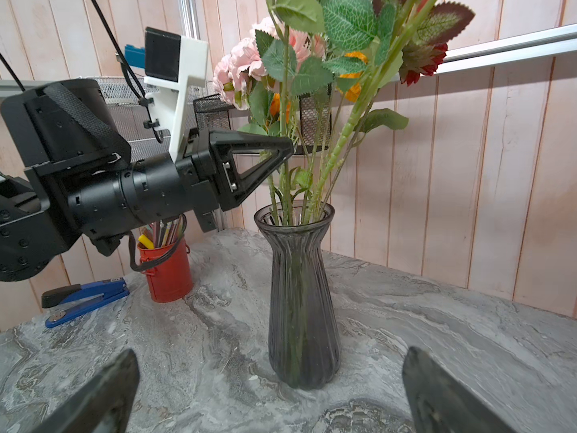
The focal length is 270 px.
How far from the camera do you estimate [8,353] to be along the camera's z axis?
45.7 cm

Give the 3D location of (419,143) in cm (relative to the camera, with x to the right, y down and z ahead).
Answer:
(24.7, -13.0, 52.5)

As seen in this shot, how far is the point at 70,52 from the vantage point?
0.571 m

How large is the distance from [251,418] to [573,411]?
35.9 centimetres

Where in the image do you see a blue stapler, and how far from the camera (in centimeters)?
(86, 291), 54.9 centimeters

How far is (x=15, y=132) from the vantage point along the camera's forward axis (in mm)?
190

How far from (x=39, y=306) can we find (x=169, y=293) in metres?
0.339

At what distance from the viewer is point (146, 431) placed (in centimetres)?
32.2

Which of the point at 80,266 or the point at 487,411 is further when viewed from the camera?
the point at 80,266

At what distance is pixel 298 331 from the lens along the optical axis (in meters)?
0.340

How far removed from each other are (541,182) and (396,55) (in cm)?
38.7

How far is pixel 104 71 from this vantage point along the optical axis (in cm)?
62.8

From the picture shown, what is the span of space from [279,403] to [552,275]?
467mm

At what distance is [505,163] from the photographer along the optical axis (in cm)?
45.7

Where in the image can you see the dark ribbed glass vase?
(303, 299)

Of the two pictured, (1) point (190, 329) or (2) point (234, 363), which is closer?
(2) point (234, 363)

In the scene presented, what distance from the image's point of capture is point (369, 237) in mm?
640

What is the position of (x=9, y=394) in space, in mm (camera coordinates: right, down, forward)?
(-415, 248, 379)

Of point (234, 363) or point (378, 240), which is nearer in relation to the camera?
point (234, 363)
